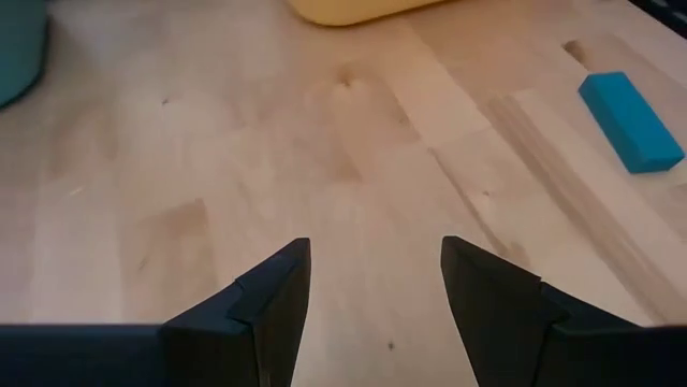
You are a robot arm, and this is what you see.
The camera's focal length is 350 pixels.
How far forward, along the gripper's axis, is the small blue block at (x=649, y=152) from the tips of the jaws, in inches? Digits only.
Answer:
3.7
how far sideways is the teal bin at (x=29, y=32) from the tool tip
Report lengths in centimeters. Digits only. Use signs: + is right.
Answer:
-24.7
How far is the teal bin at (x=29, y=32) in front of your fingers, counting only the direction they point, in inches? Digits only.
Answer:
7.3
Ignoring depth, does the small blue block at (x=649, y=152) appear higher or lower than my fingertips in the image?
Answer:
higher
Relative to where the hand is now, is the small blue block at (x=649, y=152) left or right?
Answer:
right
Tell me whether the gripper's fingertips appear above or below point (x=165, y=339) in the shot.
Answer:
above
